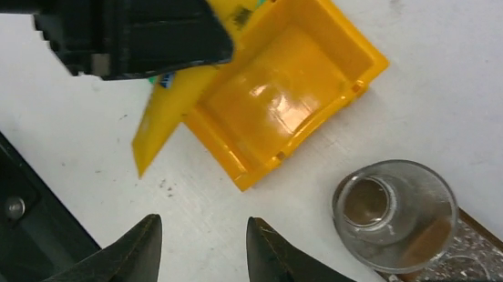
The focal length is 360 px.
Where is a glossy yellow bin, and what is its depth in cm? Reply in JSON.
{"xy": [303, 62], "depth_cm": 39.3}
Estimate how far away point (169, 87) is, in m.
0.210
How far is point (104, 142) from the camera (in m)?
0.454
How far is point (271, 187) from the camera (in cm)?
40.9
